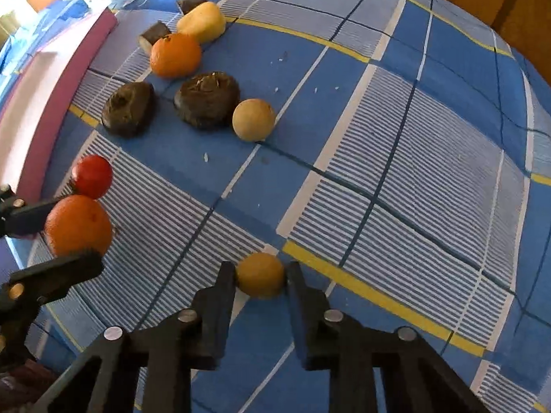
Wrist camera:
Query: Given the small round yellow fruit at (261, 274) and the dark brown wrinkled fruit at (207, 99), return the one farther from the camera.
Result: The dark brown wrinkled fruit.
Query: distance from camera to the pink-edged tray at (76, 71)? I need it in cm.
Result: Approximately 18.6 centimeters.
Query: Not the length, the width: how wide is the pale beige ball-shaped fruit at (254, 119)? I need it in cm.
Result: Approximately 2.6 centimeters.
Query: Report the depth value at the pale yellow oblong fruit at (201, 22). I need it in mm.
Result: Approximately 164 millimeters.
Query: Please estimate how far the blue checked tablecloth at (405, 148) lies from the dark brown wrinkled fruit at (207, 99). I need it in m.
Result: Approximately 0.131 meters.
